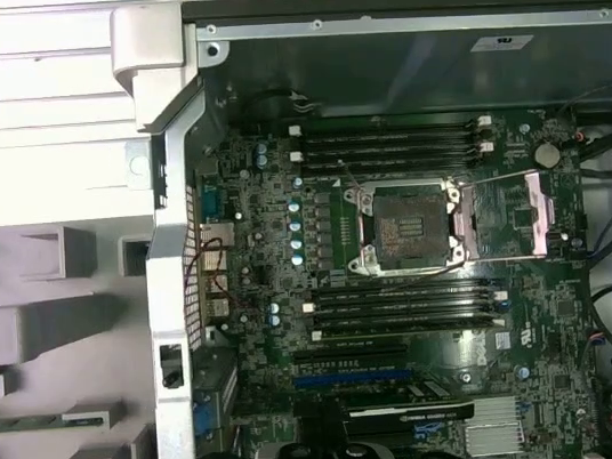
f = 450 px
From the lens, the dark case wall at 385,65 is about 11 inches away.
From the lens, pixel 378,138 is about 14 inches away.
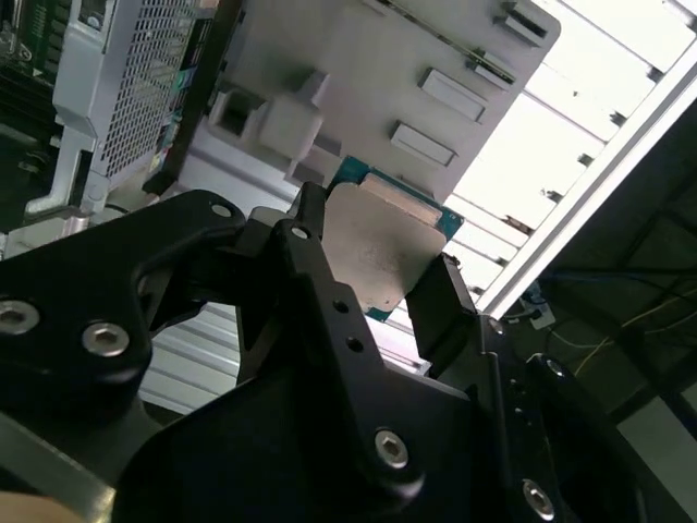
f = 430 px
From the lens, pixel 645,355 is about 55 inches away.
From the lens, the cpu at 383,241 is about 6 inches away.
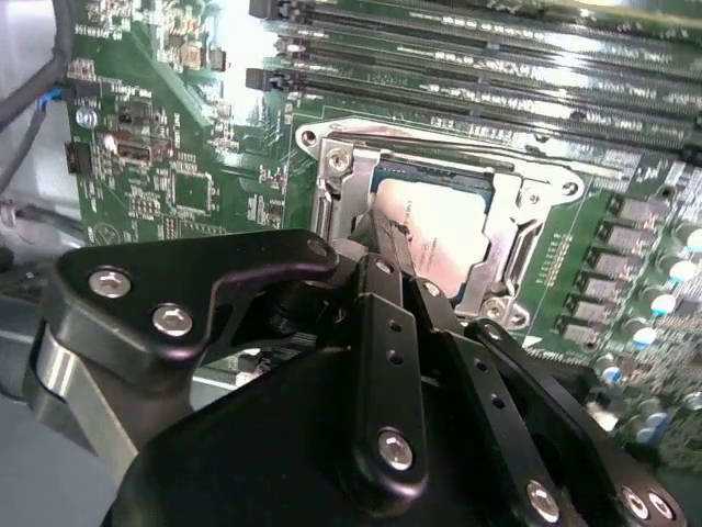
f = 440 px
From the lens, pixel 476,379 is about 3 inches away.
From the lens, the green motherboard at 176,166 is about 7 inches away.
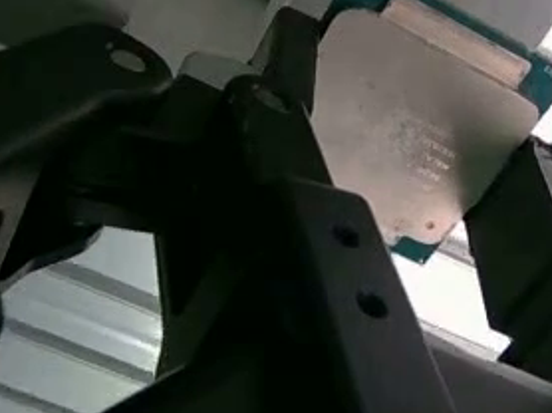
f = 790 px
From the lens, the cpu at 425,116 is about 6 inches away.
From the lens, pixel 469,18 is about 5 inches away.
